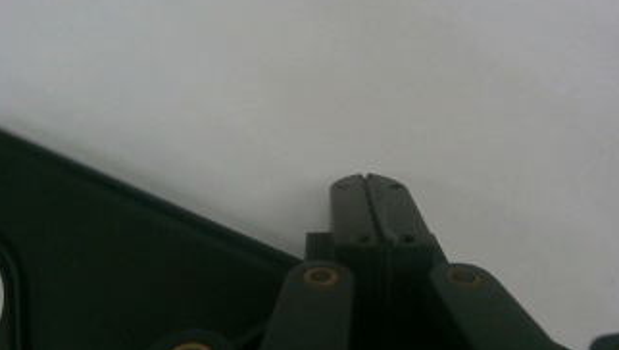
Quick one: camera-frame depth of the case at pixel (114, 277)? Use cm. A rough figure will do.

Around 9 cm.

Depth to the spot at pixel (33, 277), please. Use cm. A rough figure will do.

Around 9 cm.

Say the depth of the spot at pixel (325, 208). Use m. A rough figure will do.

Roughly 0.11 m.

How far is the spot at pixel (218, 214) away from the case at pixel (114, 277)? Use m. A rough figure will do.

They're about 0.03 m apart.

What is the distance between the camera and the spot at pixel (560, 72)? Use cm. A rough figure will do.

Roughly 12 cm.

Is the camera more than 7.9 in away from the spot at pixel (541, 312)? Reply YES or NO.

NO

